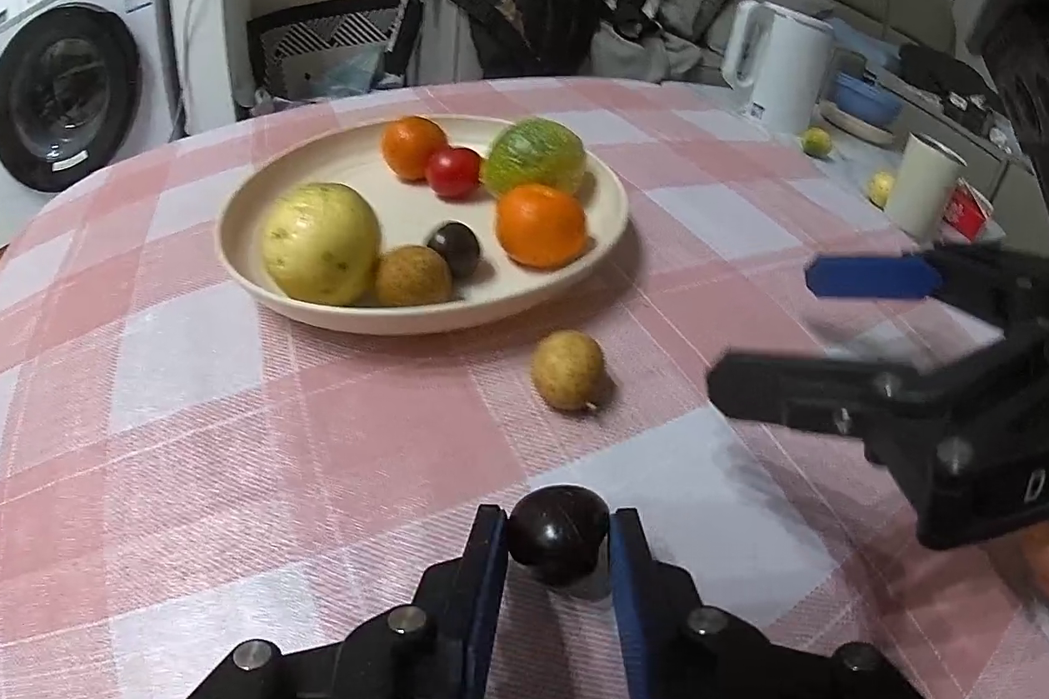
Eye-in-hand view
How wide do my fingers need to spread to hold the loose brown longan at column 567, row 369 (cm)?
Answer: 2.9 cm
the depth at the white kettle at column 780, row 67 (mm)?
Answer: 795 mm
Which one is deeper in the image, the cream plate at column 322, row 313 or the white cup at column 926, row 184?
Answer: the white cup
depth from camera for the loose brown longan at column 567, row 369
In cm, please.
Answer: 18.9 cm
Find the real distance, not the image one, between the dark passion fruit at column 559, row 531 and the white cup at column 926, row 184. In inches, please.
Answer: 30.3 in
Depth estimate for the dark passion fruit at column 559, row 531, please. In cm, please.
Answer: 12.7 cm
